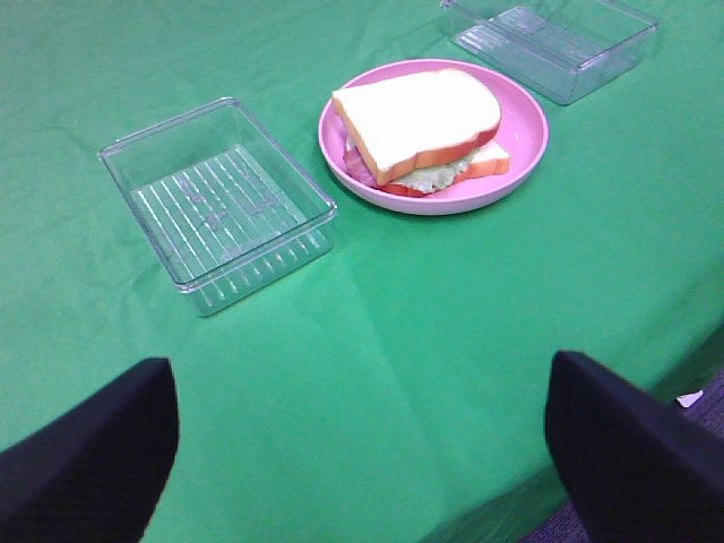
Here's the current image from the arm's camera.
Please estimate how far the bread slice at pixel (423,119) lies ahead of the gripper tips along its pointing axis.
About 0.394 meters
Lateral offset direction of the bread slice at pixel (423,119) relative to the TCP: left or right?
Right
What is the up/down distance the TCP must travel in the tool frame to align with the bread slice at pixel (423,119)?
0.003 meters up
